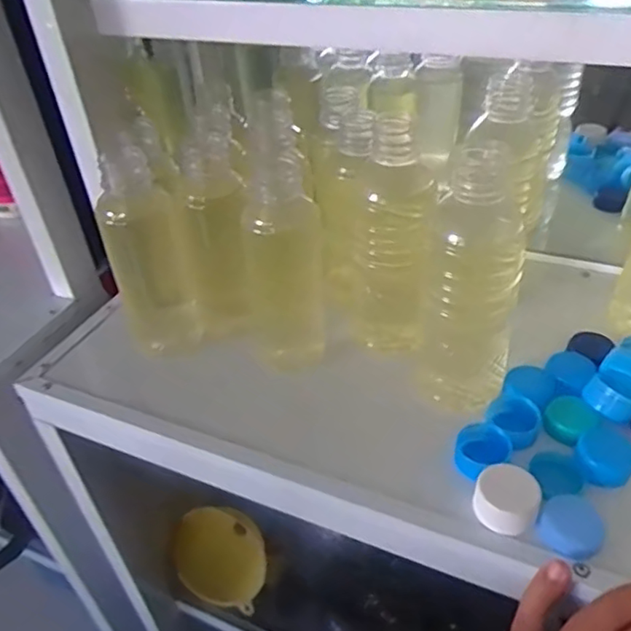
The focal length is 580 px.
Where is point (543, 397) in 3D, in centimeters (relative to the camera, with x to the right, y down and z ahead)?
(14.7, 5.3, 37.5)

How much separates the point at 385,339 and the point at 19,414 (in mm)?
281

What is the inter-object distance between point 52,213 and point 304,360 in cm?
25.2

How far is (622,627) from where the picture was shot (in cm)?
27.2

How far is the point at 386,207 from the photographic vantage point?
37.2cm

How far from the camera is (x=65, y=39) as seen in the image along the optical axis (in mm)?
366

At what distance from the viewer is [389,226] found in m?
0.375

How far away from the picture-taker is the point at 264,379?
40.8cm

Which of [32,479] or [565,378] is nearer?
[565,378]

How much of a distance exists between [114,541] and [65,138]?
1.370ft

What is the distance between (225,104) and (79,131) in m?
0.110

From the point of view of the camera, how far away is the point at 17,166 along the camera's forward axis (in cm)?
43.5

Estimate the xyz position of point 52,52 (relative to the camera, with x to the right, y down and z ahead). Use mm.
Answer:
(-162, -161, 357)

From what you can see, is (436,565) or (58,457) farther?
(58,457)

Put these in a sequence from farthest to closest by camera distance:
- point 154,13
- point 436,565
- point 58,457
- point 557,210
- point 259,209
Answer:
point 557,210 > point 58,457 > point 154,13 > point 259,209 > point 436,565

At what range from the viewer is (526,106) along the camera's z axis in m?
0.394

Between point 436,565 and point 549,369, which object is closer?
point 436,565

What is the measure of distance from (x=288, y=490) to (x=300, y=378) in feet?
0.294

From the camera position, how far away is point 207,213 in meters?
0.388

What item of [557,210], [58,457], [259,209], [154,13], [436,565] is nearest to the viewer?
[436,565]

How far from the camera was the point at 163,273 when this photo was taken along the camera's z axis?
1.374 ft

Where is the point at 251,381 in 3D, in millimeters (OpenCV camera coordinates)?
(-45, 46, 408)

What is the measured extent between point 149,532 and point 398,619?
11.24 inches
